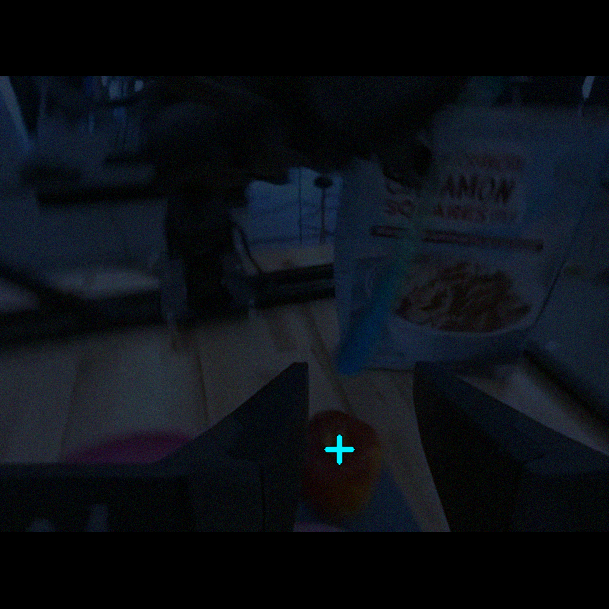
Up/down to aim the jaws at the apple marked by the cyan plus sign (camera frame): Down.
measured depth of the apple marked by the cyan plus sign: 30 cm.
